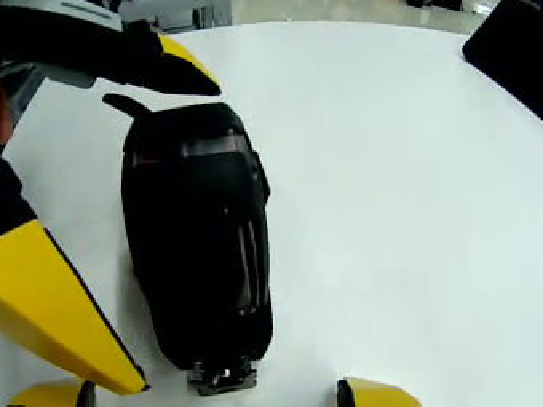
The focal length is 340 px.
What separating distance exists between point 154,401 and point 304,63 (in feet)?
1.070

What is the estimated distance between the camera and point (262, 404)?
12.1 cm

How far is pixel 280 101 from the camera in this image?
276 millimetres

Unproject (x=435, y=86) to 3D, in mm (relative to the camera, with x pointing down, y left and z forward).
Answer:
(-124, -180, 320)

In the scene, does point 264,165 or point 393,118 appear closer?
point 264,165

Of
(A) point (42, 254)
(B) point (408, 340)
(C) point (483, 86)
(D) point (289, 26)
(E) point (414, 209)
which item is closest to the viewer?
(A) point (42, 254)

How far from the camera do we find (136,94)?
289mm

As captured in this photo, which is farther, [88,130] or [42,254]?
[88,130]

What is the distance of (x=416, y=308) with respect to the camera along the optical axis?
0.154 m

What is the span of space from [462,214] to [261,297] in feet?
0.524

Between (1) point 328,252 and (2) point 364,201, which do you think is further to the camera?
(2) point 364,201

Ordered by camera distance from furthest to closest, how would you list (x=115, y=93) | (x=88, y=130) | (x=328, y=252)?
(x=115, y=93) → (x=88, y=130) → (x=328, y=252)

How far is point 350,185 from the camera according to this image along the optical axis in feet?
0.688

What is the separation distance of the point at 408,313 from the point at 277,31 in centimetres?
37.9

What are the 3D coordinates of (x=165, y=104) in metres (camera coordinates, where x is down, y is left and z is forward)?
(-0.087, 0.089, 0.275)

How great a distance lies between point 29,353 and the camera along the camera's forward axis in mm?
123

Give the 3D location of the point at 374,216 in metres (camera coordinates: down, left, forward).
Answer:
(0.007, -0.061, 0.194)

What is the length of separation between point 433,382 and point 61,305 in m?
0.151

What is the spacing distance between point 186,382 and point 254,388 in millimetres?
29

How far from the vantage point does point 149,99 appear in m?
0.282

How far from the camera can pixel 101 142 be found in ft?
0.780

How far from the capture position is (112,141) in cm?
23.9

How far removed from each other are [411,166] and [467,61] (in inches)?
12.25
